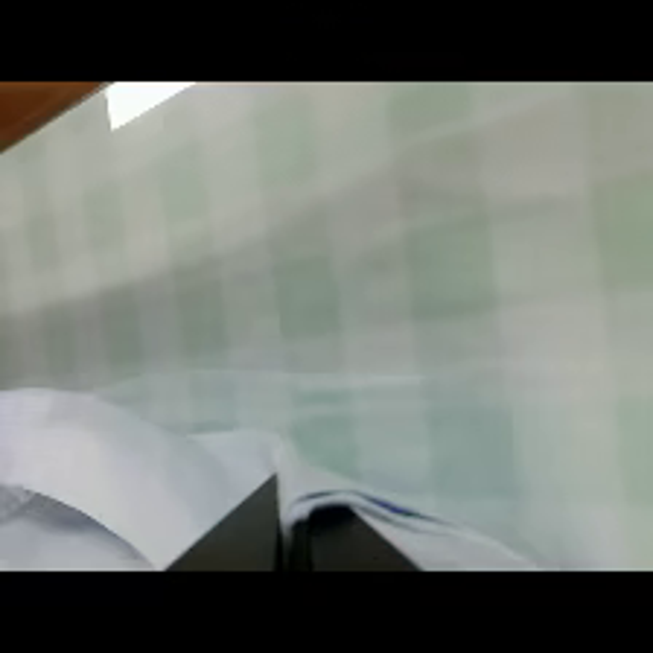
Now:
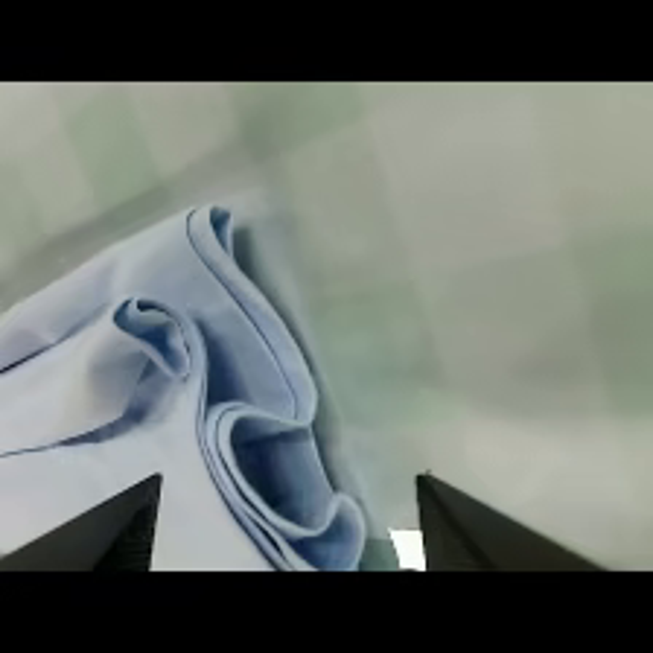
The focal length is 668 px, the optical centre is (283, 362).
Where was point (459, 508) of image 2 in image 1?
on the gripper
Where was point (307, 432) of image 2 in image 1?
out of view
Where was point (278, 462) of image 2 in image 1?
out of view
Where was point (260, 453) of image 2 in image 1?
out of view
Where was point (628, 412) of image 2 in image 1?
out of view
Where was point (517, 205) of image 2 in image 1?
out of view
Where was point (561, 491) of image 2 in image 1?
out of view
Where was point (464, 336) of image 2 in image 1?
out of view
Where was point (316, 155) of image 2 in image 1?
out of view
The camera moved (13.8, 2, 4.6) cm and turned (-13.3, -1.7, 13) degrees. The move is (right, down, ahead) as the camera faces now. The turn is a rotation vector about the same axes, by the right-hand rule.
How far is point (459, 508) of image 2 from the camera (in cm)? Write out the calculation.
Same point in image 1: it moves with the camera, so can't triangulate
Depth ≈ 16.7 cm
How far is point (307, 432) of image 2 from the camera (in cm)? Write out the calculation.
Same point in image 1: out of view, so can't triangulate
Depth ≈ 22.2 cm
